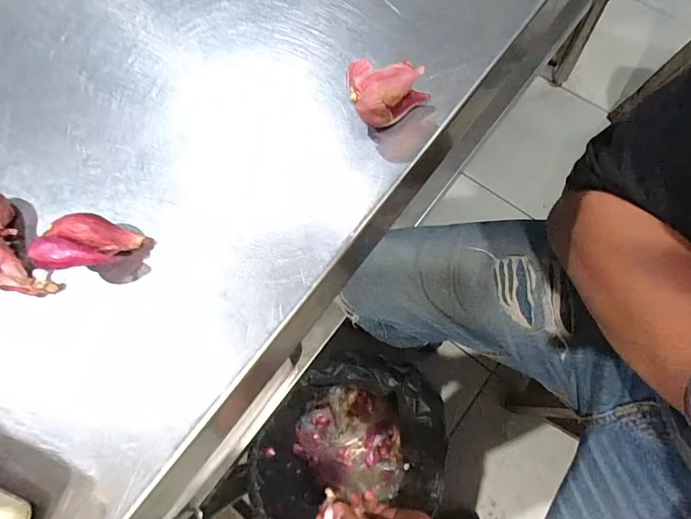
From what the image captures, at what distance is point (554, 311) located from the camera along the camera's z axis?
444 millimetres

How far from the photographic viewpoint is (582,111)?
3.693 feet

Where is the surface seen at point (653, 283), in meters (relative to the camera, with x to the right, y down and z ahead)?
(0.184, 0.014, 0.226)

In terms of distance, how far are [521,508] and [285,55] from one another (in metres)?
0.995

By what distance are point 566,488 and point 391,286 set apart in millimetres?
291

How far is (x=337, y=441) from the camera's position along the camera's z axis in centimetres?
79.2

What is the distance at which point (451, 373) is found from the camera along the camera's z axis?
0.986 metres

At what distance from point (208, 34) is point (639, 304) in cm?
58.7

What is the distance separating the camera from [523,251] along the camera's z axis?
0.457 meters

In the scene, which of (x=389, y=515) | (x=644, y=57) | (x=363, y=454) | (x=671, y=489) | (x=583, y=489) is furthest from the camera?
(x=644, y=57)

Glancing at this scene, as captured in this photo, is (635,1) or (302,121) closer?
(302,121)

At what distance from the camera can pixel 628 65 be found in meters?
1.107

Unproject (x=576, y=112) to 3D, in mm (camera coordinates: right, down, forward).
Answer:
(681, -433, 1129)

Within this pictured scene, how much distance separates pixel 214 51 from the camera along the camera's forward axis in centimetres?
58.6

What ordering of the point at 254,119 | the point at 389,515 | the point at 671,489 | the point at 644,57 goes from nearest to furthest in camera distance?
the point at 671,489
the point at 389,515
the point at 254,119
the point at 644,57

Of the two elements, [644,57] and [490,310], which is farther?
[644,57]

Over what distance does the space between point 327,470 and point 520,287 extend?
57.5 centimetres

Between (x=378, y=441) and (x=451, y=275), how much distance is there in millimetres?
473

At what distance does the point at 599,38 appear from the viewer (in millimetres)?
1106

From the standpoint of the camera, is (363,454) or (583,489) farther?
(363,454)

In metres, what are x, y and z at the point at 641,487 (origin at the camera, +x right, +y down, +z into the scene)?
(0.296, 0.227, 0.386)

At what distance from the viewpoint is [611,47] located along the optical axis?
1108 millimetres

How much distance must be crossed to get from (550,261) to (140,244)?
40.1 cm
